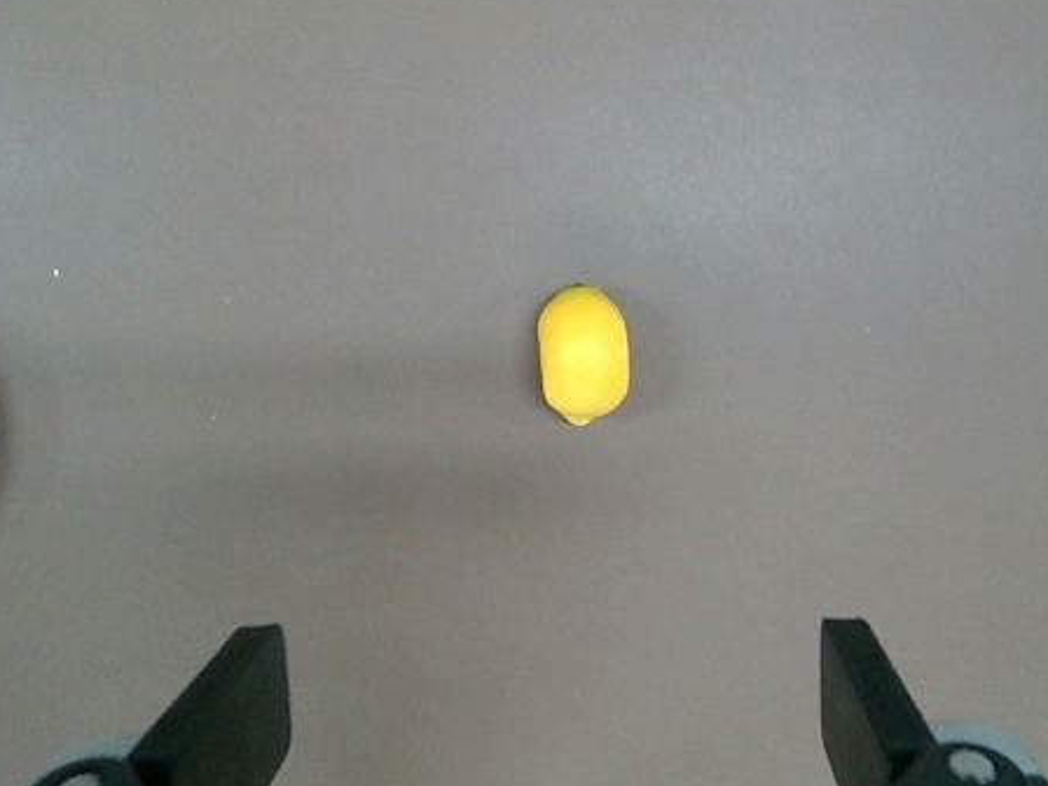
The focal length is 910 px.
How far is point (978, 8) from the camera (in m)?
0.608
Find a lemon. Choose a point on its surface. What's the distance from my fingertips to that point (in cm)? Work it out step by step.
Where the fingertips would meet: pixel (554, 637), depth ≈ 16.4 cm
Lemon: pixel (585, 333), depth ≈ 57.2 cm
Forward = object depth - fingertip depth = 57.2 - 16.4 = 40.8 cm
Right of the fingertips ≈ -0.7 cm
Down from the fingertips ≈ -4.4 cm
Total distance = sqrt(forward^2 + right^2 + down^2) = sqrt(40.8^2 + (-0.7)^2 + (-4.4)^2) = 41.0 cm
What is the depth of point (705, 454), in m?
0.631
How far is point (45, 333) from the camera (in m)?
0.619
